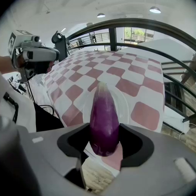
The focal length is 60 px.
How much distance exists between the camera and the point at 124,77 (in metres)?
0.221

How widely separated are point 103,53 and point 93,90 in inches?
17.75

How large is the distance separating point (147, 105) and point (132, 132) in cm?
13.0

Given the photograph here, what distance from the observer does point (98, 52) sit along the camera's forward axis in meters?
0.482

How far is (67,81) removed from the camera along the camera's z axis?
12.17 inches

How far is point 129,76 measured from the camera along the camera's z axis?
22.0cm

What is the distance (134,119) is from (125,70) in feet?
0.736

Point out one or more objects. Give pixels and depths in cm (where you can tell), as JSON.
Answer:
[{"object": "eggplant", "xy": [104, 123], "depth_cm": 8.6}, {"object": "clear dish", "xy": [123, 102]}]

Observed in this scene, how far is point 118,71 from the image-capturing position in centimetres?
25.2

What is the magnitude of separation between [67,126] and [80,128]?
120 mm

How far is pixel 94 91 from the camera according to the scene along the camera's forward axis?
20.0 cm

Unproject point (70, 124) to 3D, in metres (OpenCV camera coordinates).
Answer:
(-0.087, 0.084, 0.171)

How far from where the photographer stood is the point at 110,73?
0.258 metres

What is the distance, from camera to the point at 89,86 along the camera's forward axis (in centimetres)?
24.2

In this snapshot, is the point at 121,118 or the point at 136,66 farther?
the point at 136,66

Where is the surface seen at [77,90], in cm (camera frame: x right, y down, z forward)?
(-9.1, -3.2, 24.6)

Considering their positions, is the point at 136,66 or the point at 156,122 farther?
the point at 136,66

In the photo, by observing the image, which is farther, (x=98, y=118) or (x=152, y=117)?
(x=152, y=117)
